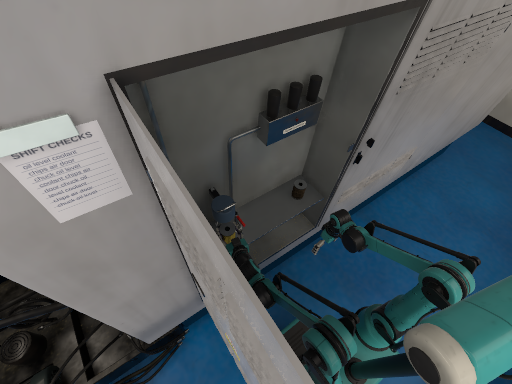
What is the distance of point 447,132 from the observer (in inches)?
83.04

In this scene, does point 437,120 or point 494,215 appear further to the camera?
point 494,215

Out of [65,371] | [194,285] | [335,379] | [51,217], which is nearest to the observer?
[51,217]

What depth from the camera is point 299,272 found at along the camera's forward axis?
2187 mm

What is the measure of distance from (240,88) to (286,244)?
1.069 meters

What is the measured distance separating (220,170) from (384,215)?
2109 mm

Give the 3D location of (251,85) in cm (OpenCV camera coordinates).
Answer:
(-1.5, -35.9, 86.5)

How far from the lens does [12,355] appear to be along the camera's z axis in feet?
4.628

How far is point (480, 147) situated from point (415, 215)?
1658mm

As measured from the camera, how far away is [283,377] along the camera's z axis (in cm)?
23.8

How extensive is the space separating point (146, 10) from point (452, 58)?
1.247m

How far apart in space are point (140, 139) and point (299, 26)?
39.6 centimetres

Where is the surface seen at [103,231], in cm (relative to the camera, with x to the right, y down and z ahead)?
(-36.1, 9.3, 60.7)

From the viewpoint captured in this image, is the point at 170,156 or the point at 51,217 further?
the point at 170,156

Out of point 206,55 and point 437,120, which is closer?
point 206,55

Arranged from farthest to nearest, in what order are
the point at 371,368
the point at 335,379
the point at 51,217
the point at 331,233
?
the point at 331,233 > the point at 371,368 > the point at 335,379 > the point at 51,217

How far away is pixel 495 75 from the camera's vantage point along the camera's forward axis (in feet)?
5.693

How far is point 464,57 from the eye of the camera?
45.18 inches

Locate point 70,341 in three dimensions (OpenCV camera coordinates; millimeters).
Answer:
(-1155, 931, 1599)

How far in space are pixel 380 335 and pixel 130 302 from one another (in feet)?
3.087

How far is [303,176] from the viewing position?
1575 millimetres

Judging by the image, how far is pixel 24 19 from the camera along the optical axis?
11.71 inches

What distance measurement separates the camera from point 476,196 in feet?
9.196
